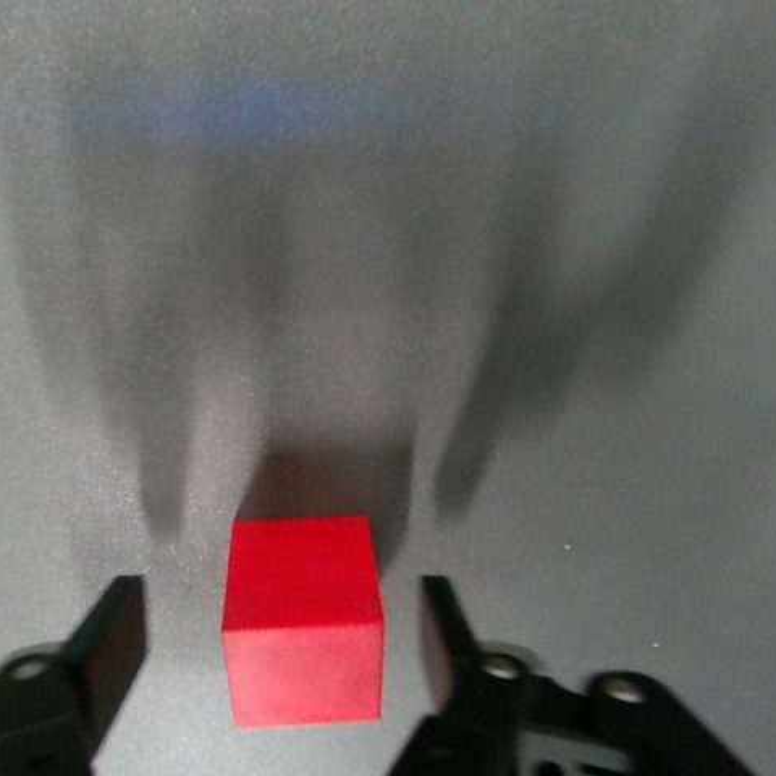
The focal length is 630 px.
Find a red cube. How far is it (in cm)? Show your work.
Location: (303, 618)
Edges: (297, 520), (308, 723)
Apparent span = sqrt((308 - 297)^2 + (723 - 520)^2) = 203 px
Physical span ≈ 4.5 cm
Depth = focal length * physical span / apparent span = 630 * 4.5 / 203 = 14.0 cm
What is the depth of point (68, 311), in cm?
12.9
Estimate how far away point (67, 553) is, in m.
0.16
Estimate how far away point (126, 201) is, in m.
0.12
